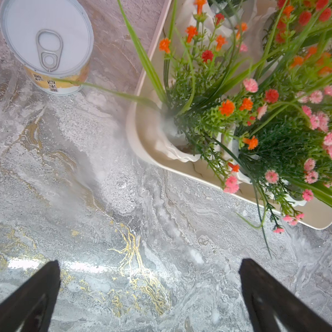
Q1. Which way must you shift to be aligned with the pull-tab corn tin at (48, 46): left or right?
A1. Left

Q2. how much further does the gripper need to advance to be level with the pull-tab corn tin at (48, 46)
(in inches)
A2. Approx. 5.2 inches

